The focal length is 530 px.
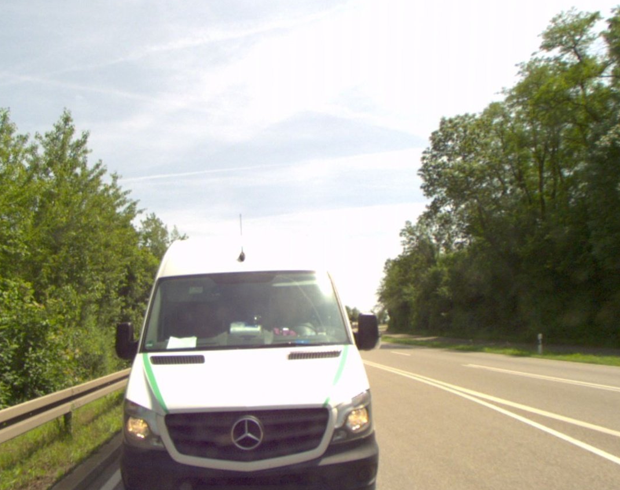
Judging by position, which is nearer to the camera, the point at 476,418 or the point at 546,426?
the point at 546,426

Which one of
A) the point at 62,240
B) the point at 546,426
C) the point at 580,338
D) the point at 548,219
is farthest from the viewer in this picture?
the point at 548,219

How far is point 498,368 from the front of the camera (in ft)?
59.6

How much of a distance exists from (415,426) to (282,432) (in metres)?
5.69

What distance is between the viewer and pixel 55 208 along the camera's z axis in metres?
11.6

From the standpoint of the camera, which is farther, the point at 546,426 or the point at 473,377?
the point at 473,377

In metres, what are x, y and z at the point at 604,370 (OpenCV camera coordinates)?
(8.83, 3.96, 16.94)

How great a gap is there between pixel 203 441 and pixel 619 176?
1160 inches

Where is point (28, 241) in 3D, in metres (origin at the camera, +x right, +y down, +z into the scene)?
(-6.62, -0.07, 11.73)

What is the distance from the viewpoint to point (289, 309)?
5.75 meters

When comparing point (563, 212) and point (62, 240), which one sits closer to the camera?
point (62, 240)

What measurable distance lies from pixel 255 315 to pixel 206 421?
2427 millimetres

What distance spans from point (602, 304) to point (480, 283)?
65.3 feet

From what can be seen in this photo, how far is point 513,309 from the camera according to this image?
46069 mm

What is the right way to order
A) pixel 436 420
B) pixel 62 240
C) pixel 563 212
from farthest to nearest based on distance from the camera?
pixel 563 212 → pixel 62 240 → pixel 436 420

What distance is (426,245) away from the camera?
6987 cm

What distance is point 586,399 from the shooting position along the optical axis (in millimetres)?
11044

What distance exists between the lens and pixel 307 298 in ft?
16.2

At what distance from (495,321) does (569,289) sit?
1513 cm

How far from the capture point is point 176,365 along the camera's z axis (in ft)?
13.6

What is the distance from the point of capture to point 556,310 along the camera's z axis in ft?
125

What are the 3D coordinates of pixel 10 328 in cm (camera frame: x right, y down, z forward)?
(-602, 163, 973)

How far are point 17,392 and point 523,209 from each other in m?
42.8
